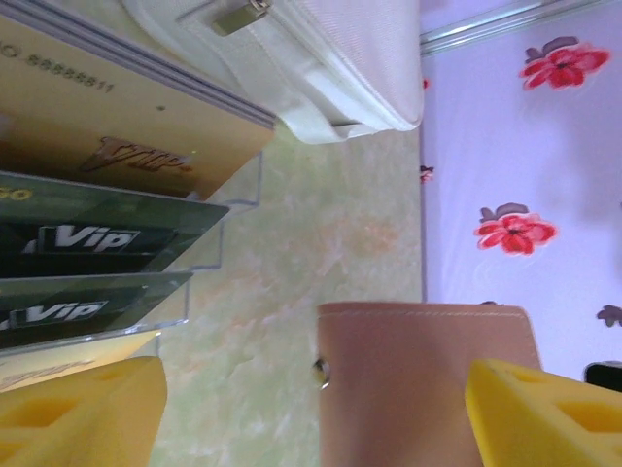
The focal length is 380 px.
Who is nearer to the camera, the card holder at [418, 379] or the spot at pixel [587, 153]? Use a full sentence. From the camera's viewpoint, the closer of the card holder at [418, 379] and the spot at pixel [587, 153] is the card holder at [418, 379].
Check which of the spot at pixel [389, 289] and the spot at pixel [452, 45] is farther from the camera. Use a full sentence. As for the spot at pixel [389, 289] and the spot at pixel [452, 45], the farther away is the spot at pixel [452, 45].
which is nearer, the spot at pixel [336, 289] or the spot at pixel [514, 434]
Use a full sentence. Of the spot at pixel [336, 289] and the spot at pixel [514, 434], the lower depth value goes to the spot at pixel [514, 434].
